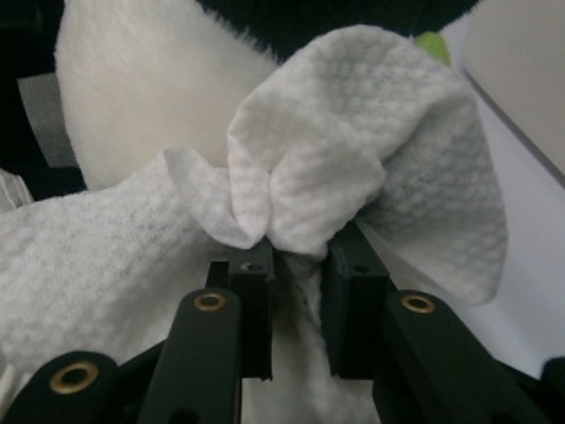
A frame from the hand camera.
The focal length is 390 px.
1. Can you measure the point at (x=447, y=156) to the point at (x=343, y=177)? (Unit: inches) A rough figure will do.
Approx. 1in
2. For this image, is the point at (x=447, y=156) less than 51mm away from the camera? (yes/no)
No
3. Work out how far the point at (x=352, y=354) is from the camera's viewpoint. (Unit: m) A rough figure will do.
Approx. 0.08m
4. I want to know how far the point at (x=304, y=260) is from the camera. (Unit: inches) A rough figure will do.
Approx. 4in
